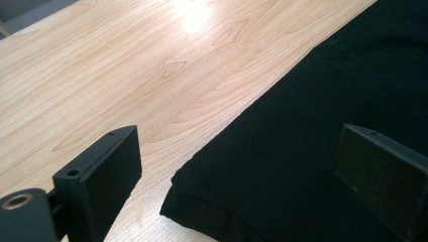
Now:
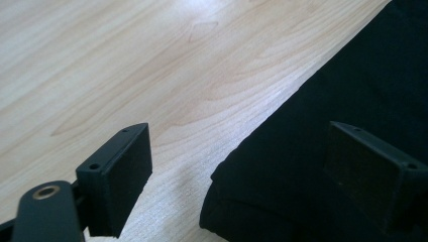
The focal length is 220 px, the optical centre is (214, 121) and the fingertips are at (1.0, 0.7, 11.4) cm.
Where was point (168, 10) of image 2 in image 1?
[147, 52]
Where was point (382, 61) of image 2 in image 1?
[302, 93]
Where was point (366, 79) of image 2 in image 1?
[290, 106]
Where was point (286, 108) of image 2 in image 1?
[230, 129]
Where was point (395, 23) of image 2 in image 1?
[314, 65]
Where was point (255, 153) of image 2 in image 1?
[205, 162]
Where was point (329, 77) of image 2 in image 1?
[262, 105]
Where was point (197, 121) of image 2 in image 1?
[165, 139]
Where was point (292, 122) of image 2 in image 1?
[233, 139]
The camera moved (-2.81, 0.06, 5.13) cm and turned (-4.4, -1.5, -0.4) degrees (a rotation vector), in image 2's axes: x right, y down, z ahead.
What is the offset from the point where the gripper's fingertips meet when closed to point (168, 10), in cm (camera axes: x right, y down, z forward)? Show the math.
Same point in image 1: (147, 52)
Lens distortion: small
Without the rotation = (147, 52) rotated by (4.4, 1.5, 0.4) degrees = (152, 33)
Parallax in y = 33 - 10 = 23 px
Pixels from centre = 33 - 121 = -88 px
Depth = (focal length · move down - pixels from centre · move ahead) / parallax = (220 · 0.06 - (-88) · 5.13) / 23 = (13.2 - (-451.44)) / 23 = 464.64 / 23 = 20.2 cm
Right of the camera = (x - centre x) · depth / focal length = (168 - 214) · 20.2 / 220 = -4.2 cm
Down from the camera = (y - centre y) · depth / focal length = (10 - 121) · 20.2 / 220 = -10.2 cm
Offset = (right, down, depth) - fingertips = (-4.2, -10.2, 20.2) - (1.0, 0.7, 11.4) = (-5.2, -10.9, 8.8) cm
Between the fingers? no
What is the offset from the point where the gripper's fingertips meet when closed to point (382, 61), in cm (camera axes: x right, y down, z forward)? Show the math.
Same point in image 1: (302, 93)
Lens distortion: small
Without the rotation = (302, 93) rotated by (4.4, 1.5, 0.4) degrees = (310, 76)
Parallax in x = 310 - 382 = -72 px
Pixels from centre = 310 - 214 = 96 px
Depth = (focal length · move right - pixels from centre · move ahead) / parallax = (220 · (-2.81) - 96 · 5.13) / (-72) = (-618.2 - 492.48) / (-72) = -1110.68 / (-72) = 15.4 cm
Right of the camera ≈ 11.9 cm
Down from the camera ≈ -4.3 cm
Offset = (right, down, depth) - fingertips = (11.9, -4.3, 15.4) - (1.0, 0.7, 11.4) = (10.9, -5.0, 4.0) cm
Between the fingers? no
